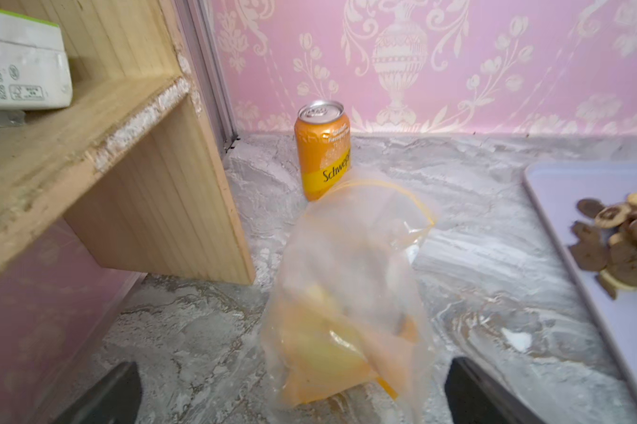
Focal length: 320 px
**Question:** how far do the fingers have to go forward to get to the yellow can seen at <322, 122>
Use inches.
**Answer:** 11.0 inches.

**Question:** How far apart sideways are the gripper tips and the yellow can seen at <322, 122>, and in what direction (inches)?
**Answer:** 1.2 inches to the right.

